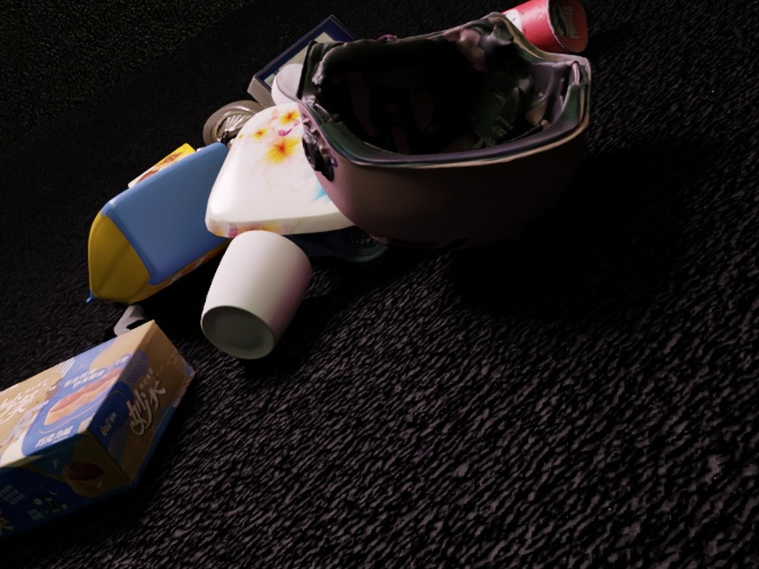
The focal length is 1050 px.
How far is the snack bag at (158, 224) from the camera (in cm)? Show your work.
Edges: (225, 144), (90, 301)
True size ≈ 22.7 cm
Size in the image = √((225 − 90)² + (301 − 144)²) = 207 px
Depth = focal length × true size / size in the image = 1050 × 22.7 / 207 = 115.1 cm
